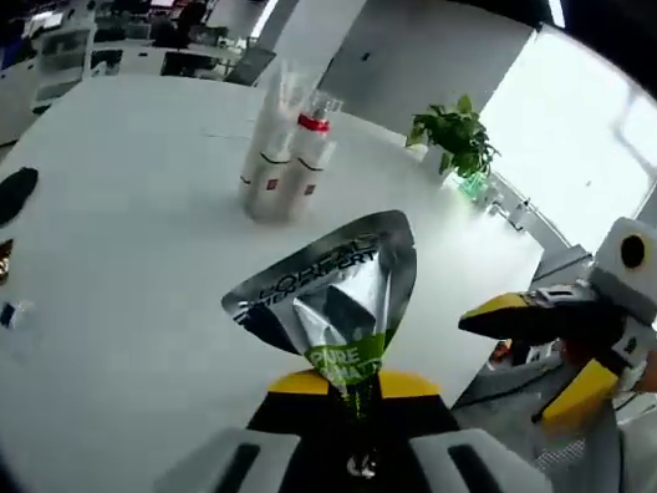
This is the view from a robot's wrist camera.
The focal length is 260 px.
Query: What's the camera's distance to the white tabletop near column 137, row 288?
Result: 187 millimeters.
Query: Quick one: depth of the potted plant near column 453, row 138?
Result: 894 millimeters.
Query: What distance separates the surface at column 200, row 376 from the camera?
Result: 164 millimeters.
